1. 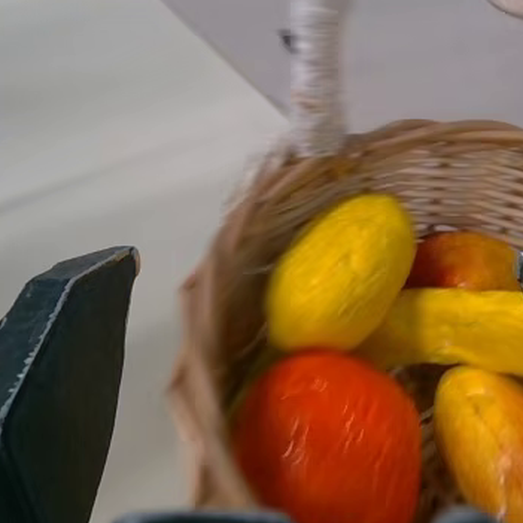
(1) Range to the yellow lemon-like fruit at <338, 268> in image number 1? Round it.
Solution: 0.21 m
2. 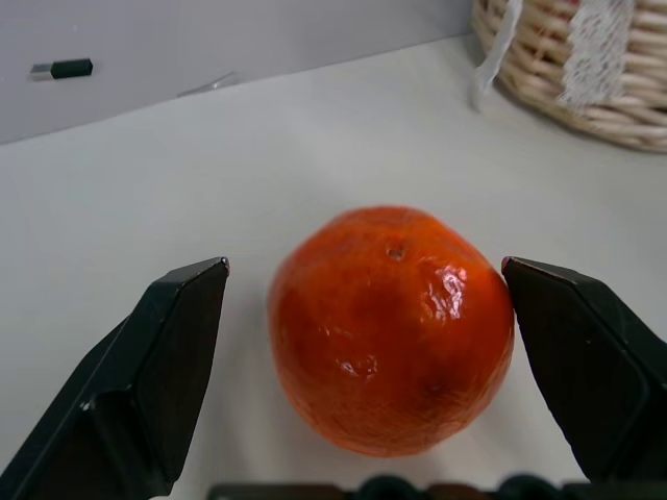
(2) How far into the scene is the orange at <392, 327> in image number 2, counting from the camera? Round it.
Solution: 0.09 m
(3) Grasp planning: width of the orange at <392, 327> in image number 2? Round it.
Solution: 0.06 m
